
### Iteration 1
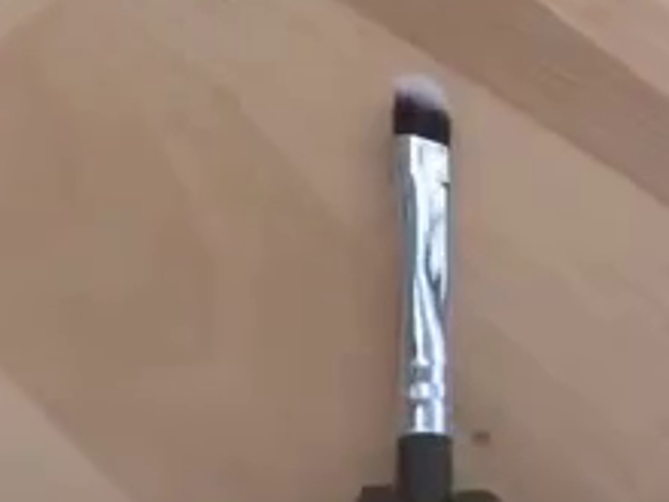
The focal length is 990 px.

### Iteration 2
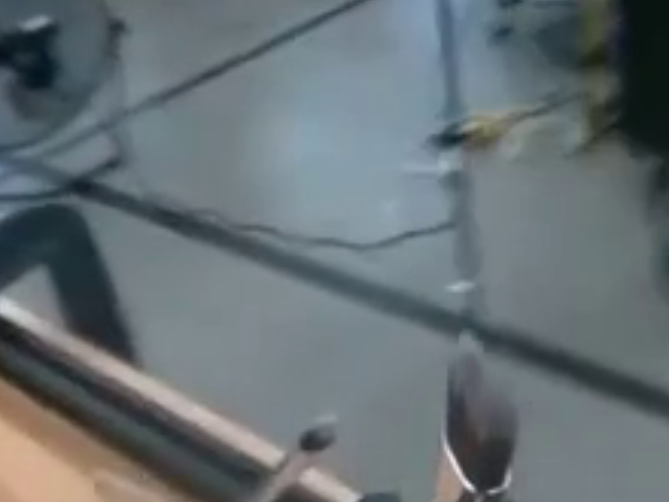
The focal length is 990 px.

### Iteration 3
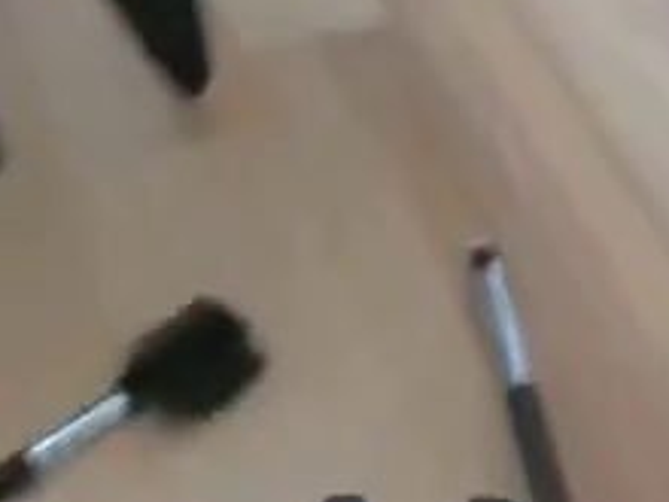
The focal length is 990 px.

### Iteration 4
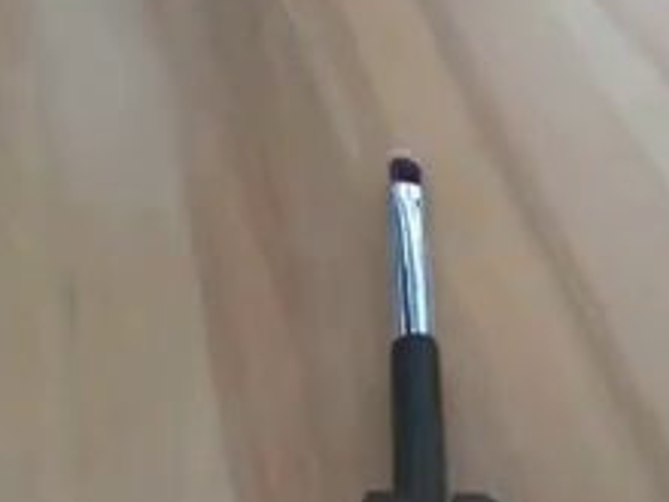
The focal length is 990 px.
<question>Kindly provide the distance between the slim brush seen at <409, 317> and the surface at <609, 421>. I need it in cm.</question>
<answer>about 3.0 centimetres</answer>
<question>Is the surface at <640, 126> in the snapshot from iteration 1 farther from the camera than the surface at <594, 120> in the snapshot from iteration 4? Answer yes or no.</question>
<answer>no</answer>
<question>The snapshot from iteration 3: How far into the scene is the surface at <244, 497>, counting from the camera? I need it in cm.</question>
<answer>about 18.0 centimetres</answer>
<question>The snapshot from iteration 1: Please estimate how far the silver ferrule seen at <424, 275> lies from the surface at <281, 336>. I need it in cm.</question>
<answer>about 1.8 centimetres</answer>
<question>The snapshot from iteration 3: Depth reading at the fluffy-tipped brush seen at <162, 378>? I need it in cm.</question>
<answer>about 19.4 centimetres</answer>
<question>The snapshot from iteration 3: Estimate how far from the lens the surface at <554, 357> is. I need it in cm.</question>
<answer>about 19.9 centimetres</answer>
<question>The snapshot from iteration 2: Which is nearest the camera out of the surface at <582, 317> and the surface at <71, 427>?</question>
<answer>the surface at <71, 427></answer>
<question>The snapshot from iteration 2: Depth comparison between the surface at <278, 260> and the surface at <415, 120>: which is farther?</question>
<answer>the surface at <415, 120></answer>
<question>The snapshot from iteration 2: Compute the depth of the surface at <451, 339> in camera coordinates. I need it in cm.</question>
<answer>about 178.4 centimetres</answer>
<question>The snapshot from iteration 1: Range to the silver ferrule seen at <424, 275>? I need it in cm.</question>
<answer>about 11.2 centimetres</answer>
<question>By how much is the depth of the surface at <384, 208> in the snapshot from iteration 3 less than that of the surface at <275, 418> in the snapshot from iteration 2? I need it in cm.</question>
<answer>144.6 centimetres</answer>
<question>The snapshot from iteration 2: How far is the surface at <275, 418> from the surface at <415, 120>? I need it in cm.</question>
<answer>about 118.8 centimetres</answer>
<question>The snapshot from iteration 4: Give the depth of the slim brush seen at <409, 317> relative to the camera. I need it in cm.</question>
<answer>about 13.3 centimetres</answer>
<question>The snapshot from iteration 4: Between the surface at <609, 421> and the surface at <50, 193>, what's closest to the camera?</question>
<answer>the surface at <609, 421></answer>
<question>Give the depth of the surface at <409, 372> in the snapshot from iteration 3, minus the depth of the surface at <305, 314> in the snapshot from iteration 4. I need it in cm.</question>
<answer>6.1 centimetres</answer>
